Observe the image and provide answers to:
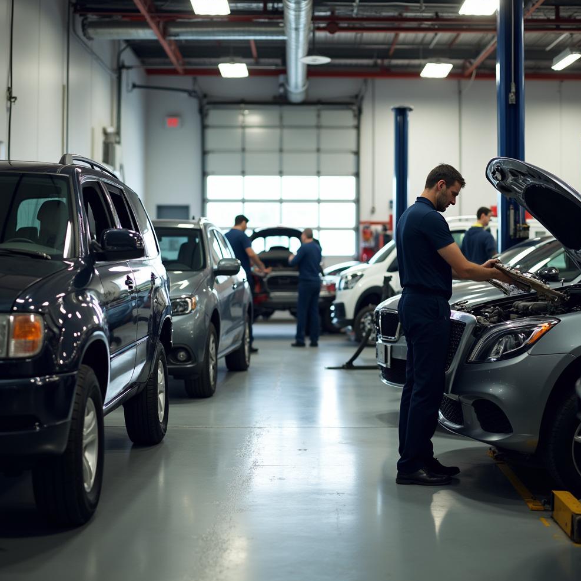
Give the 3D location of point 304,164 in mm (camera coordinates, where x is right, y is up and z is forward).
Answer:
(404, 3603, 23034)

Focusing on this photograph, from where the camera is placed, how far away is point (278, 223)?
23.1 meters

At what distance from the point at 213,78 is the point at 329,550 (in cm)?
2115

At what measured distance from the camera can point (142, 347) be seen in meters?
4.76

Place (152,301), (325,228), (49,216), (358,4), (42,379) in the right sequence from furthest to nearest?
(325,228)
(358,4)
(152,301)
(49,216)
(42,379)

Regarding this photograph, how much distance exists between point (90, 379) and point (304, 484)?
5.15ft

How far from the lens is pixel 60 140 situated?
14.8m

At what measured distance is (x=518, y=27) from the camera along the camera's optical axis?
375 inches

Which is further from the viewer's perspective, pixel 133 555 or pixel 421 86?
pixel 421 86

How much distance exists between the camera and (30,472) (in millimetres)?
4764

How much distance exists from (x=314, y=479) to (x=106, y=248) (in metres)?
1.83

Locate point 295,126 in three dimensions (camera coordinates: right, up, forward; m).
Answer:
(0.15, 4.69, 23.06)

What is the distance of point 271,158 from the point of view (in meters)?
23.1

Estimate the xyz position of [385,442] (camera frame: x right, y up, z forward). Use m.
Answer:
(0.68, -1.08, 5.71)

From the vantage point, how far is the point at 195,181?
23151mm

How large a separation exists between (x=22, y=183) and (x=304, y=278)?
325 inches

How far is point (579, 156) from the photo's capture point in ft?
76.6

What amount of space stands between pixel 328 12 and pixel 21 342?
52.4ft

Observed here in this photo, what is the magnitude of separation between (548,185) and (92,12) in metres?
13.2

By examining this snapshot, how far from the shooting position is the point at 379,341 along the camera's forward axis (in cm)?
608

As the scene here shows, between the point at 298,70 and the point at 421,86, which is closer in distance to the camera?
the point at 298,70

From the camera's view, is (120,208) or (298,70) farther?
(298,70)

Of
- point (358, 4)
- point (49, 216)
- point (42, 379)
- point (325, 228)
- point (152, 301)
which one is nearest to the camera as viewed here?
point (42, 379)
